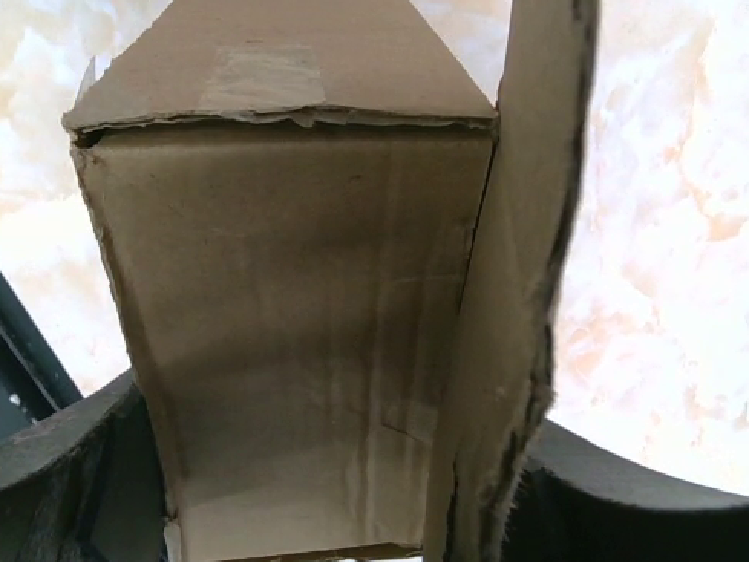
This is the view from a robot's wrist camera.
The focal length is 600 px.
| lateral gap to the box located at (x=336, y=307) | Right 0.6 cm. |
